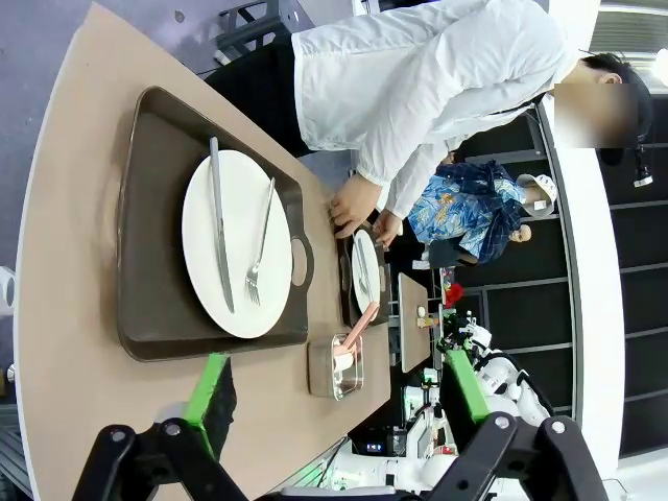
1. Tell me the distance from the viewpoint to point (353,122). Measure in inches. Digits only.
30
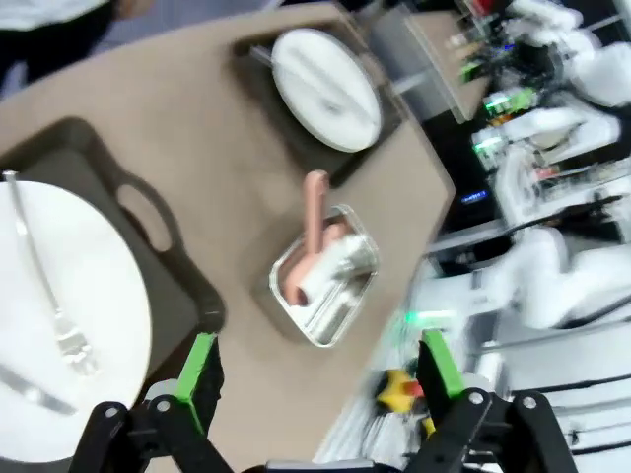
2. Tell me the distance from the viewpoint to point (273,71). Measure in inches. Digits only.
22
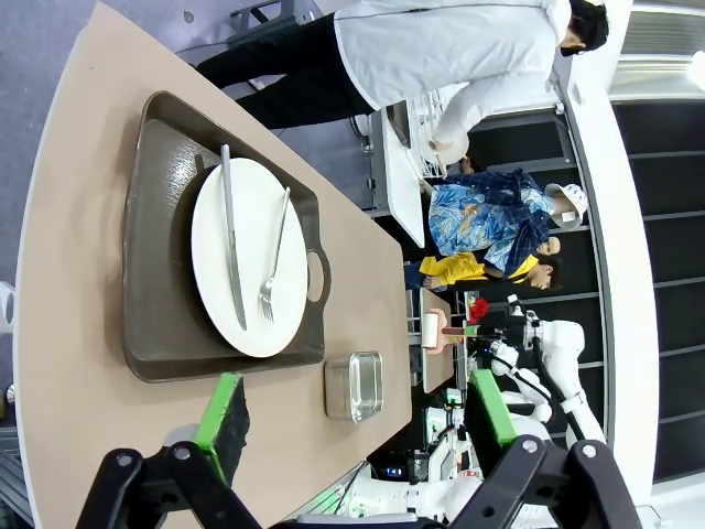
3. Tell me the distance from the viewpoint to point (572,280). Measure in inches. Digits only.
167
